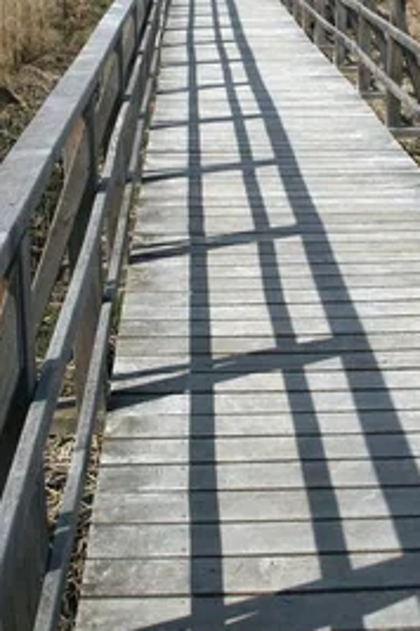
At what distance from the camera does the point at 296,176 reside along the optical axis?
6209 mm

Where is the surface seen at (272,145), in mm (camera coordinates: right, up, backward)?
(400, 1089, -6954)

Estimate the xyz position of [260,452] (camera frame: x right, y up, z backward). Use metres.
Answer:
(0.15, -0.40, -3.24)

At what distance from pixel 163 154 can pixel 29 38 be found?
4906 millimetres

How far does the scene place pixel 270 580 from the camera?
2.66 metres

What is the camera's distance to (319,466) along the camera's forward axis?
10.3 feet

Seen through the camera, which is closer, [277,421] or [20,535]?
[20,535]

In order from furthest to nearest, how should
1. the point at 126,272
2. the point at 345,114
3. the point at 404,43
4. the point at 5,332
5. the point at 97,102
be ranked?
the point at 345,114, the point at 404,43, the point at 126,272, the point at 97,102, the point at 5,332

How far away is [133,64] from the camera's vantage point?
6.54 metres

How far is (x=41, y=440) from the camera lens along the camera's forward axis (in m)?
1.99

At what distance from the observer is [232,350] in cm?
391

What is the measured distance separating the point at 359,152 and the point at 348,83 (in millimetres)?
2440

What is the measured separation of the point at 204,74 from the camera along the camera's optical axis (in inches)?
383

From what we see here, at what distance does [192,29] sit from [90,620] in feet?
35.0

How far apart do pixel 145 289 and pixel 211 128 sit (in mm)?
3226

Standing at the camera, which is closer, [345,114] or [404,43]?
[404,43]

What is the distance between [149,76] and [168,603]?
5925mm

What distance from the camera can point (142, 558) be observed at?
109 inches

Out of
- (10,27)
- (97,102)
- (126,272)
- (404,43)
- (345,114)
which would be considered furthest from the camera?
(10,27)

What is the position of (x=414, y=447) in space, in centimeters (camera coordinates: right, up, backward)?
(60, -38, -322)

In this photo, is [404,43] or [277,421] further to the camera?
[404,43]

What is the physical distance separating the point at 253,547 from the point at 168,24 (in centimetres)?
1100

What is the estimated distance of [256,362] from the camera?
381cm
